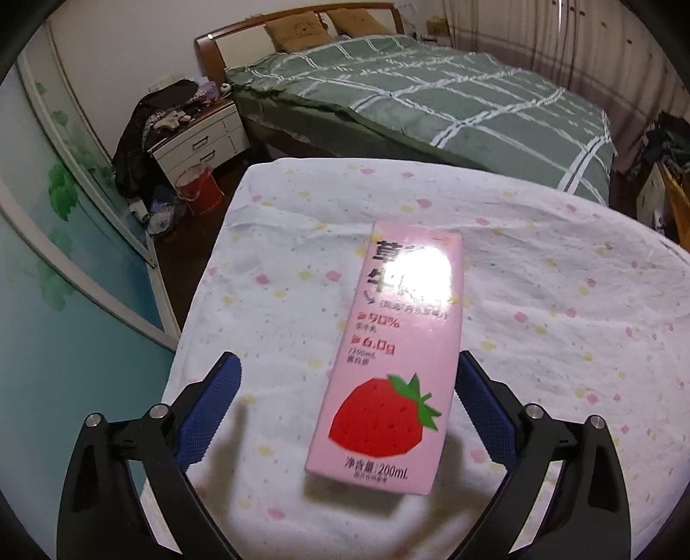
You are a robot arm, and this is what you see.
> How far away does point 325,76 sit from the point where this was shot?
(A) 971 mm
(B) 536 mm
(A) 971 mm
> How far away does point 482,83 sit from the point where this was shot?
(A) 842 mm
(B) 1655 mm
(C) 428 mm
(A) 842 mm
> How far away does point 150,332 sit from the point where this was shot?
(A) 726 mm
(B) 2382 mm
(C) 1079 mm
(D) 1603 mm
(A) 726 mm
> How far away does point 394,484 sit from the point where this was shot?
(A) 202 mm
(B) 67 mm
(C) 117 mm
(B) 67 mm
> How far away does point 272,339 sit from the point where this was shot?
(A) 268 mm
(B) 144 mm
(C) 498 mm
(B) 144 mm
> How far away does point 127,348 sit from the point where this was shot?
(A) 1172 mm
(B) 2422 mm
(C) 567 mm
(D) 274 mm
(C) 567 mm
